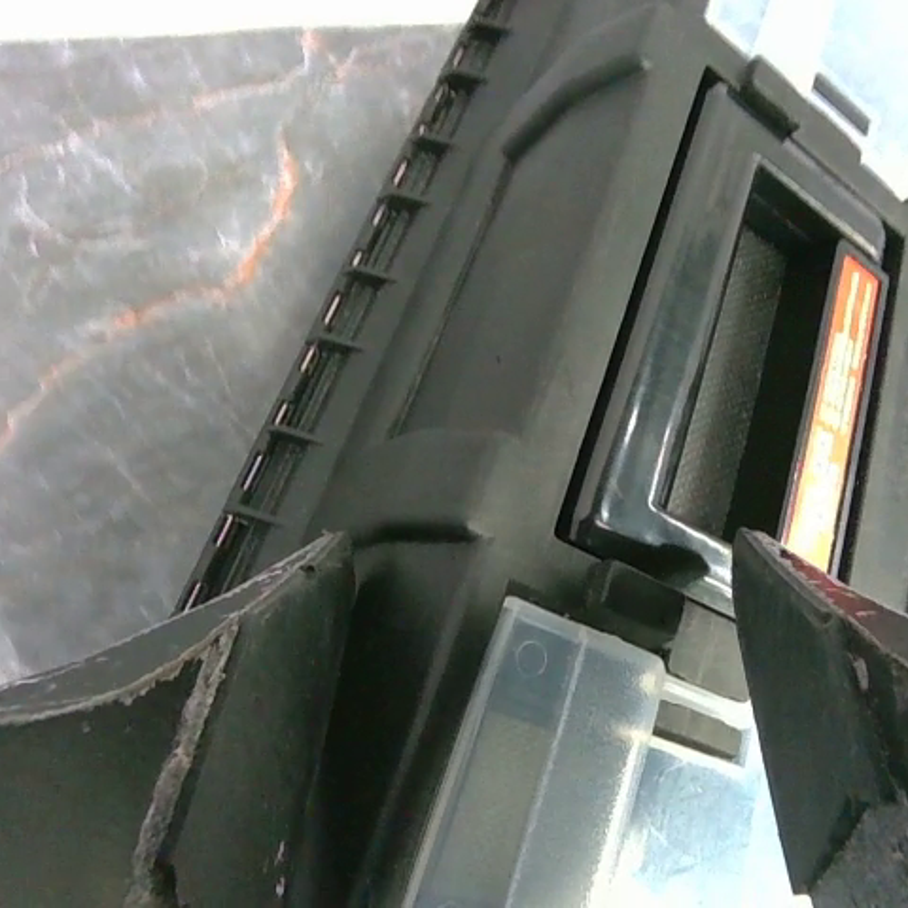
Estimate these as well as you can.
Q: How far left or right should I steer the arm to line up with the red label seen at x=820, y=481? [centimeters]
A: Right: 6.6 centimeters
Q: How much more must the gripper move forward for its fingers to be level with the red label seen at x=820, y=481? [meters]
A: Roughly 0.028 meters
